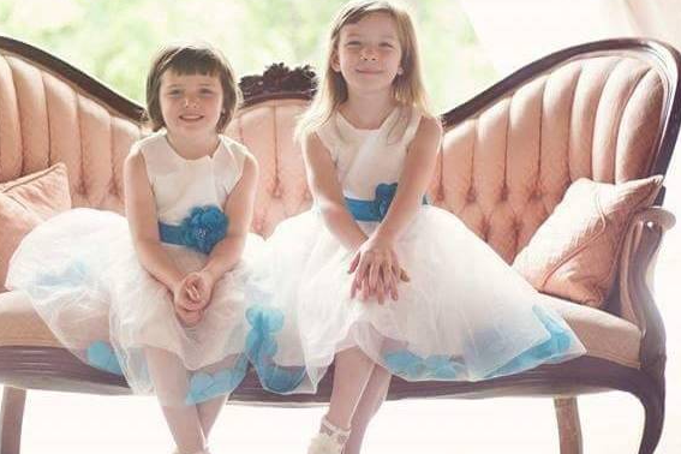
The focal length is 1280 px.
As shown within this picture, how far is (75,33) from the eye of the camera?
8.65 metres

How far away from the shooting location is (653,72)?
2970 mm

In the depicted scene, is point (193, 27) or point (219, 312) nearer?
point (219, 312)

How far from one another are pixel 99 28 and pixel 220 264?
638cm

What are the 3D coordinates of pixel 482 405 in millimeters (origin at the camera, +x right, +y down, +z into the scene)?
(446, 563, 4067)

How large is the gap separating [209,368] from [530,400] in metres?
2.08

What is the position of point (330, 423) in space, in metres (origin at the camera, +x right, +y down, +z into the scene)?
(-0.02, 0.36, 2.36)

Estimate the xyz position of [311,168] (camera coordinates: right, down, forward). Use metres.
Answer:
(-0.06, -0.12, 2.62)

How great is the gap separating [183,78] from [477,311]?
75 centimetres

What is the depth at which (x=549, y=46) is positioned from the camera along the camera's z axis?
385 cm

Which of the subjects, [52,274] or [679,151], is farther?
[679,151]

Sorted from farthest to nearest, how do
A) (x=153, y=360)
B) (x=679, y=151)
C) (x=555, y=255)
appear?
1. (x=679, y=151)
2. (x=555, y=255)
3. (x=153, y=360)

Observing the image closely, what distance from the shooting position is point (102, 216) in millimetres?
2798

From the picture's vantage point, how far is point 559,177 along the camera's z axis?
3.08 meters

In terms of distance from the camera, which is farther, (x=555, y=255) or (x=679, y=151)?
(x=679, y=151)

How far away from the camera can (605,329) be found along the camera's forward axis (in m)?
2.54

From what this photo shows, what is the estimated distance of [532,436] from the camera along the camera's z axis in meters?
3.55

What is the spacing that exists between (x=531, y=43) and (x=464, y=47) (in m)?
4.90

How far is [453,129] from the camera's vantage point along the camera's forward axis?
319 cm

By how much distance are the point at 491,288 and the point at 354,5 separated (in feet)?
2.17

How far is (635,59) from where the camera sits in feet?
10.00

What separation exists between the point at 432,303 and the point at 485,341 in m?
0.12

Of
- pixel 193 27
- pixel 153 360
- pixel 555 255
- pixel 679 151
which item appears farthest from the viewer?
pixel 193 27
